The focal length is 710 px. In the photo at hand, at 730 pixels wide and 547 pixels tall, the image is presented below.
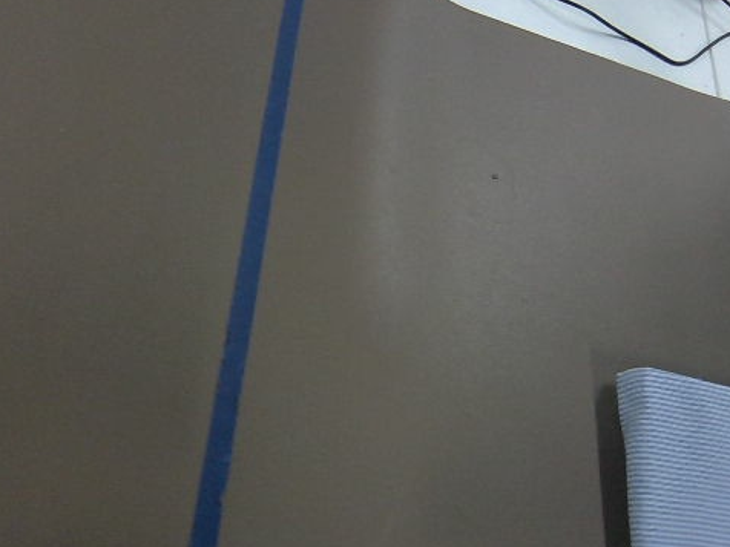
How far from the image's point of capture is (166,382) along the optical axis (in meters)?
0.281

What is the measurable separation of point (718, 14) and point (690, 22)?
0.045 m

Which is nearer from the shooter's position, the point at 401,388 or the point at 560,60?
the point at 401,388

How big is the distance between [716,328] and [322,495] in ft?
0.798

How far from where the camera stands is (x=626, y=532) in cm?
31.9

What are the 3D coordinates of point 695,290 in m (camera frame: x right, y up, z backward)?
(0.185, -0.009, -0.396)

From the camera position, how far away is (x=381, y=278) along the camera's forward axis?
333 mm

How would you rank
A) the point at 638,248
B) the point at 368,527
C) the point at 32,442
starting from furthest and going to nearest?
the point at 638,248
the point at 368,527
the point at 32,442

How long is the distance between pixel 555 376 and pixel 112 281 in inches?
8.11

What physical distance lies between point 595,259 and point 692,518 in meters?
0.137

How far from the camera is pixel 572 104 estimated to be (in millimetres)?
427

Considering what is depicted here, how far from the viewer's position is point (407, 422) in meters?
0.307

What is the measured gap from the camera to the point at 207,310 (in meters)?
0.299

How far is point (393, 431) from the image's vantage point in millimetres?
303

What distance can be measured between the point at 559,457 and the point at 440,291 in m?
0.093

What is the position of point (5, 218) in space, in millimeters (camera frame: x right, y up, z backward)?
(-143, 22, -288)

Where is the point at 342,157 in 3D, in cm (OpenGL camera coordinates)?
(-1.1, 5.8, -35.5)

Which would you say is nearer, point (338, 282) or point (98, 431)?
point (98, 431)

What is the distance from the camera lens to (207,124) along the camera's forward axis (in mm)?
337

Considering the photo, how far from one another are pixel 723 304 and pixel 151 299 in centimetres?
30.8

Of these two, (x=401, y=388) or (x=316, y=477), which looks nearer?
(x=316, y=477)

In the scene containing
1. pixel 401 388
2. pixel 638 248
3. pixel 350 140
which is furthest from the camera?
pixel 638 248

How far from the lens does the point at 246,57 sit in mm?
361
